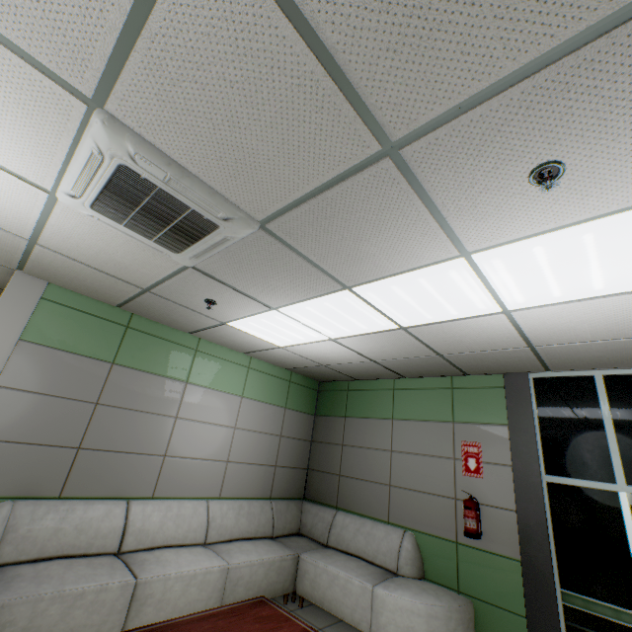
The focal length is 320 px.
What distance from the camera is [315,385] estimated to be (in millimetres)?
6617

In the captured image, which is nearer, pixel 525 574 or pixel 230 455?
pixel 525 574

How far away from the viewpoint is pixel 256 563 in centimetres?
399

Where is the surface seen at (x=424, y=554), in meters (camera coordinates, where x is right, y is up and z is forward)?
(1.46, -3.23, 4.28)

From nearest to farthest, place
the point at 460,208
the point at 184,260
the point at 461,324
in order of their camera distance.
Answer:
the point at 460,208, the point at 184,260, the point at 461,324

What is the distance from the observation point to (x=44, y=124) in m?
1.64

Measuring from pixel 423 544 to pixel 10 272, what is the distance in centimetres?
612

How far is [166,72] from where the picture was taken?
1313mm

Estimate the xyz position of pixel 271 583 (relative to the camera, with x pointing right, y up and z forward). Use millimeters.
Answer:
(-582, -3457, 4090)

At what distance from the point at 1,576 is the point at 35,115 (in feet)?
11.8

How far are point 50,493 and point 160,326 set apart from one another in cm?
216

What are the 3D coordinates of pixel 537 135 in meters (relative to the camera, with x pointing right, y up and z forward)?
(0.94, 0.77, 1.34)

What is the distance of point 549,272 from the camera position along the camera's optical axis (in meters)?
2.19

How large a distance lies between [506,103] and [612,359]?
11.8ft

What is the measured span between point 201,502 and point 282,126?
4.74 meters

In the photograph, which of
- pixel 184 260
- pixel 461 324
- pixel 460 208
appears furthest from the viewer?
pixel 461 324

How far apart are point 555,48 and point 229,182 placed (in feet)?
4.99

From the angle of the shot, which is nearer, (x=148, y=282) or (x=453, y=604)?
(x=148, y=282)

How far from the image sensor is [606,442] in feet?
11.6

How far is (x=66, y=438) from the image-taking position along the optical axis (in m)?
3.53

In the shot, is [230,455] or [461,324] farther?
[230,455]

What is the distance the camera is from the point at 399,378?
5.52 meters

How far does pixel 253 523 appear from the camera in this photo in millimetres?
4742
